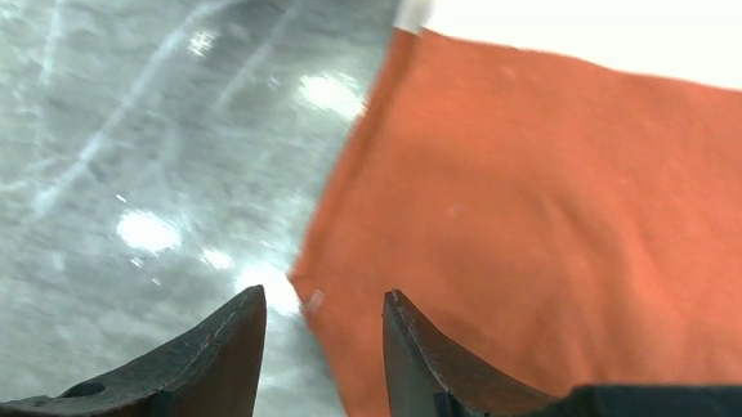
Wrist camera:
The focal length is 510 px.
Projected onto the approach axis, the distance from the fingertips to the orange fabric at x=549, y=200 comes to 5.0 cm.
The orange fabric at x=549, y=200 lies to the gripper's right.
